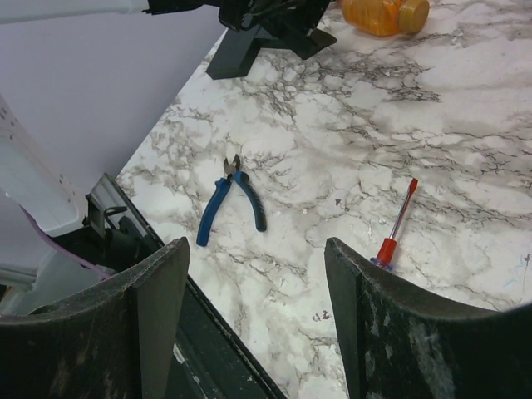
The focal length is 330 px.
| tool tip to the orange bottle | 0.43 metres. |
